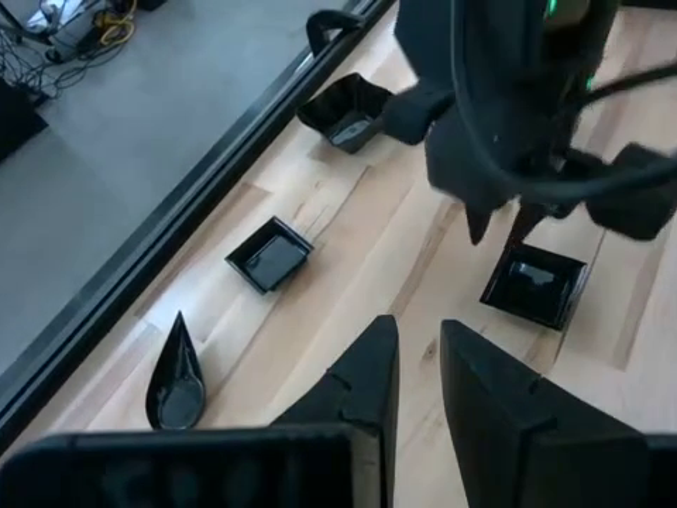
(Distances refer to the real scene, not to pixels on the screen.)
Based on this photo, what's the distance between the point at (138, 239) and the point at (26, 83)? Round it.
~59 in
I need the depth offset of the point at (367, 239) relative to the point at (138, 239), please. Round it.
Approximately -56 in.
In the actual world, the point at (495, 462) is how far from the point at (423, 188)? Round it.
approx 15 in
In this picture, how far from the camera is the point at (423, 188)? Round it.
It's 17 in away.
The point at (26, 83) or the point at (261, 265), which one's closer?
The closer one is the point at (261, 265).
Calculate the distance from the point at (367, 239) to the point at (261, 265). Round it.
Somewhere around 4 in.
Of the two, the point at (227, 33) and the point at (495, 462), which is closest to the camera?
Pretty sure it's the point at (495, 462).
